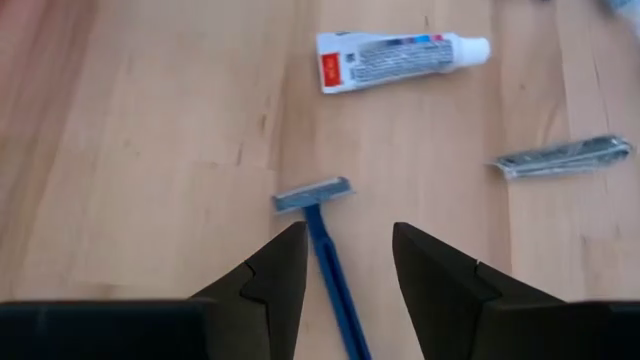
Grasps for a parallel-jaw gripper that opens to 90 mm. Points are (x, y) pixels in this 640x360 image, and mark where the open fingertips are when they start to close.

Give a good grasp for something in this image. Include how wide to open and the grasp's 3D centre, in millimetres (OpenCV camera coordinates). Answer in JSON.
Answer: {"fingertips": [[396, 33], [408, 99]], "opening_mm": 45, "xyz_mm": [48, -71, 196]}

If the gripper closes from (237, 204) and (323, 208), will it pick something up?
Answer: No

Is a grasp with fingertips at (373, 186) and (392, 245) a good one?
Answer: No

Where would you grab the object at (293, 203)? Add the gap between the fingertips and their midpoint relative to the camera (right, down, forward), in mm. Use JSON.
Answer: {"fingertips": [[302, 166], [321, 225]], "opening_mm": 34, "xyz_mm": [-6, 7, 174]}

